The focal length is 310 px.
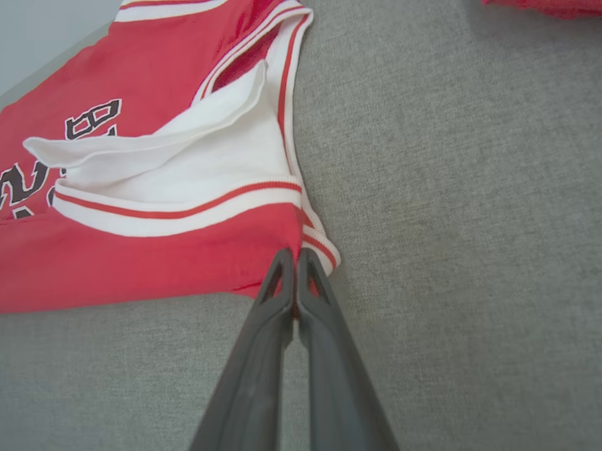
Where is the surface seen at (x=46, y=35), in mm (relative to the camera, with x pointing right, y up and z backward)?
(-451, 338, -527)

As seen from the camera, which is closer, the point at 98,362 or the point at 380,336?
the point at 380,336

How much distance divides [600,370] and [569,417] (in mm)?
17

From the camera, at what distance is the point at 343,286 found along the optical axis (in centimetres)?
12.3

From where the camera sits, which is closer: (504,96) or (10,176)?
(504,96)

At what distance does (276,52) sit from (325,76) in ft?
0.108

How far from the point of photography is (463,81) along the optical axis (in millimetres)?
128

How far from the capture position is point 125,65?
22.0 centimetres

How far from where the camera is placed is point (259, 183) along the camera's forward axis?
128 millimetres

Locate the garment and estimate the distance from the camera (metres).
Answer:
(156, 188), 0.153 metres

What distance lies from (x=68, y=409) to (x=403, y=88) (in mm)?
234

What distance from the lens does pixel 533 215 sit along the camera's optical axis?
10.6 centimetres

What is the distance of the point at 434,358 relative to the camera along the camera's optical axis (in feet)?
0.348

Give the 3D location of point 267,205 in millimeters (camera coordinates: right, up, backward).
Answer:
(-13, 8, -122)

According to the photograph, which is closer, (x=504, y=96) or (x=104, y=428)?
(x=504, y=96)

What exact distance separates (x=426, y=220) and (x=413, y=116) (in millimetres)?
47

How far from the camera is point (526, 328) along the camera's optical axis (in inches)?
3.87

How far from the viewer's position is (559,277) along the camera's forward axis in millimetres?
99
